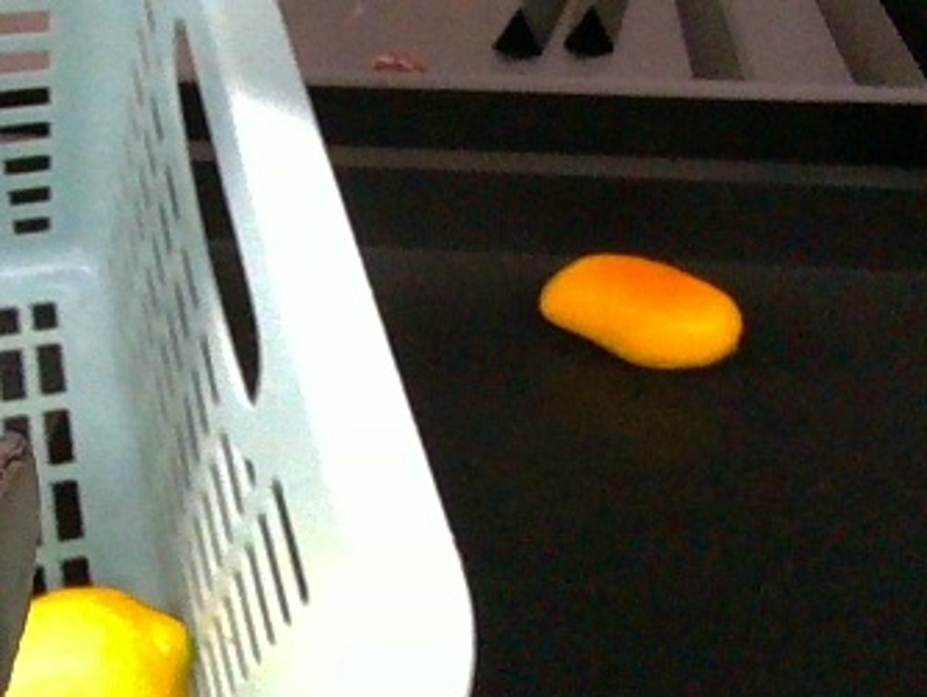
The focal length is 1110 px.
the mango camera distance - 667 mm.
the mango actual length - 121 mm.
